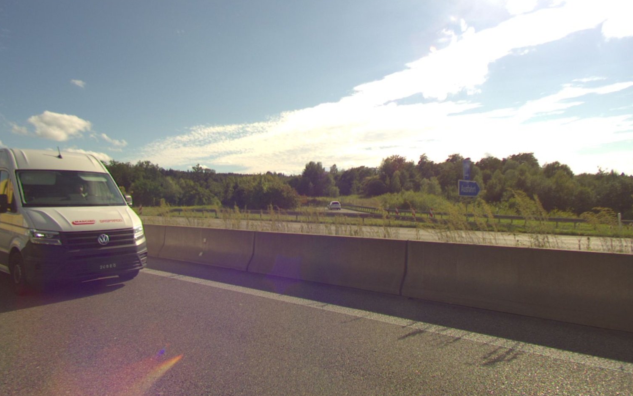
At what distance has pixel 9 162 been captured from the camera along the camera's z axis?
835 cm

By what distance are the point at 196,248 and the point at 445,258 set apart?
614 centimetres

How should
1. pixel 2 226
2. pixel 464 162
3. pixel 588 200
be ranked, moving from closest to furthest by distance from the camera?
pixel 2 226 < pixel 464 162 < pixel 588 200

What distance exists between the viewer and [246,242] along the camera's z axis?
8.98m

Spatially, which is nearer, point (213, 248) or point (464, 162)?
point (213, 248)

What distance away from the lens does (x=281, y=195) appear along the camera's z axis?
52493 mm

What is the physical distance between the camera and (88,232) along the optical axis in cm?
775

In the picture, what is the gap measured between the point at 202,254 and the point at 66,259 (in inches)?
119

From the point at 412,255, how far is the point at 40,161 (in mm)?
7940

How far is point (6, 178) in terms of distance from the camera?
8077 millimetres

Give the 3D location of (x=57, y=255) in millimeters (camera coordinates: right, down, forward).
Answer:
(-4656, 1000, 7377)

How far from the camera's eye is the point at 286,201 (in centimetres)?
5290

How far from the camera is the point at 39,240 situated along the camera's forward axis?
23.6 ft

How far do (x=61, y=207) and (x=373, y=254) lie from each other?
6.05m

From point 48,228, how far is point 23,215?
55 cm

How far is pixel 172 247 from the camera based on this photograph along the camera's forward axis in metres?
10.7

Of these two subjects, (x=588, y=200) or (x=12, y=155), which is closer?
(x=12, y=155)

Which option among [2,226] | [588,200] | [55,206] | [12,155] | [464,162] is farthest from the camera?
[588,200]

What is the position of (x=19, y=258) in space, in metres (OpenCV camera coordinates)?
(-5.18, 1.03, 7.11)

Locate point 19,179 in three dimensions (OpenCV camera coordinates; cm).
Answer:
(-599, -36, 822)

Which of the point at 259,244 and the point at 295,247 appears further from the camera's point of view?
the point at 259,244

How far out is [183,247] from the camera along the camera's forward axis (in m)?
10.4

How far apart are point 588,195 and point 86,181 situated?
88.9 metres
